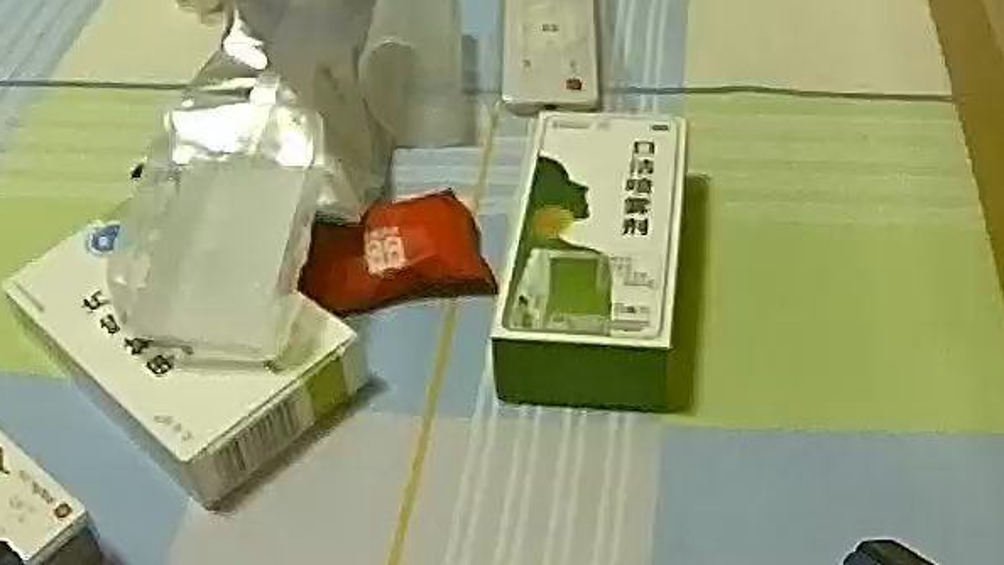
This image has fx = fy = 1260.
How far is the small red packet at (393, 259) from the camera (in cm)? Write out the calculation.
Physical size ≈ 3.9 cm
Endpoints: (384, 201), (401, 303)
Size in the image = √((401 − 384)² + (303 − 201)²) = 103 px
Depth = focal length × physical size ÷ size in the image = 1260 × 3.9 ÷ 103 = 47.7 cm
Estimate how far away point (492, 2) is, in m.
0.572
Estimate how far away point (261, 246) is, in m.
0.420
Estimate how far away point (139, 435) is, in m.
0.402
